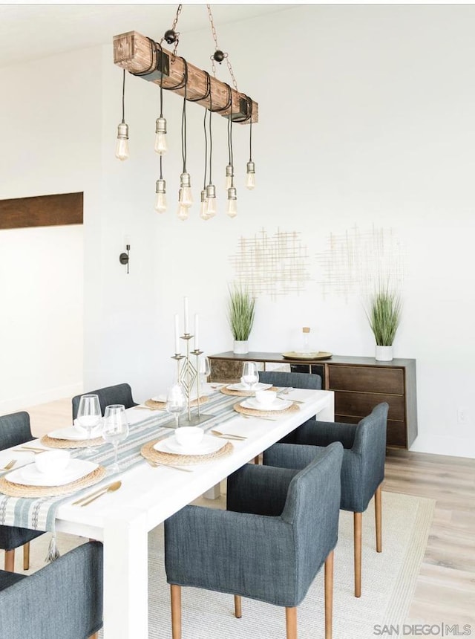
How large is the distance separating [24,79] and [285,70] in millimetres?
2488

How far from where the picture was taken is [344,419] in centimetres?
414

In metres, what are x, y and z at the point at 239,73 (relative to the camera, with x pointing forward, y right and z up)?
(4.85, 0.02, 2.16)

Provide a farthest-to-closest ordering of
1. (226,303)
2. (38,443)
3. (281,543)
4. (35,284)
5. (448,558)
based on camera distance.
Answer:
(35,284) → (226,303) → (448,558) → (38,443) → (281,543)

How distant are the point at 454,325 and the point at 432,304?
0.22 metres

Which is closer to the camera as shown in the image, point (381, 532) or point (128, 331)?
point (381, 532)

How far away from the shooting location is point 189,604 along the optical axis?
225cm

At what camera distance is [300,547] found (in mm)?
1602

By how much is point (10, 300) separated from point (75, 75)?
263 cm

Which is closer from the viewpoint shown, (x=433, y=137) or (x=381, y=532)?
(x=381, y=532)

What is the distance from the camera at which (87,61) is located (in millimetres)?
4918

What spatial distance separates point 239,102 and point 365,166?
6.08 feet

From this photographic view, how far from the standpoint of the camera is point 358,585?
228 centimetres

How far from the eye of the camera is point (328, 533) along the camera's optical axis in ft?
6.05

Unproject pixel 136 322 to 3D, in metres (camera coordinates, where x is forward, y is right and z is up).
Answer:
(5.22, -0.95, -0.02)

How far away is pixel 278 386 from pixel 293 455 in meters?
1.01

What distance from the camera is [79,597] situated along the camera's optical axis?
1.42 meters

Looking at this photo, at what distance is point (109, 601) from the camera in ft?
4.62

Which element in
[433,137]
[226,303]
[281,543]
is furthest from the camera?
[226,303]

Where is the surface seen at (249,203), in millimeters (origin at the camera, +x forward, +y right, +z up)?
(4832, 100, 1014)

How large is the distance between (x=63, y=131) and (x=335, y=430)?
149 inches

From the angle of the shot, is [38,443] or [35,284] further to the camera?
[35,284]

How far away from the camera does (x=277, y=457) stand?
241 centimetres
